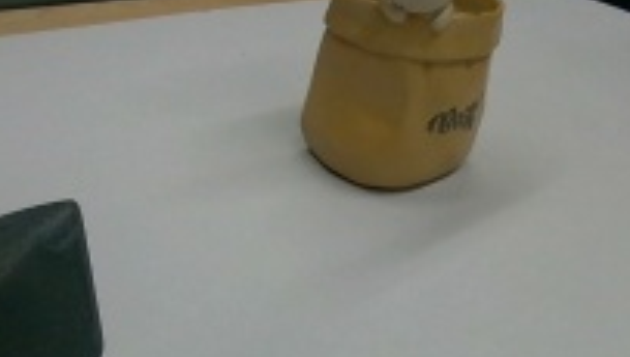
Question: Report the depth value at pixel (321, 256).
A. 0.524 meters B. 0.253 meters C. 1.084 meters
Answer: B. 0.253 meters

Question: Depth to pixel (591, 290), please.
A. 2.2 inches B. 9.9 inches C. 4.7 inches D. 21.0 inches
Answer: B. 9.9 inches

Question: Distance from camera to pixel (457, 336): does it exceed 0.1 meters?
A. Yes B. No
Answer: A. Yes

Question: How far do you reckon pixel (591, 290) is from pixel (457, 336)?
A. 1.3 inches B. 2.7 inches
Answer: B. 2.7 inches

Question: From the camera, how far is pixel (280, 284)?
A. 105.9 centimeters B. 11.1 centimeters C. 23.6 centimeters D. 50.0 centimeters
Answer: C. 23.6 centimeters

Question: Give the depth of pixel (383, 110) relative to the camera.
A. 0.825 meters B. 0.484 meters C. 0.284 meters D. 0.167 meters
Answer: C. 0.284 meters

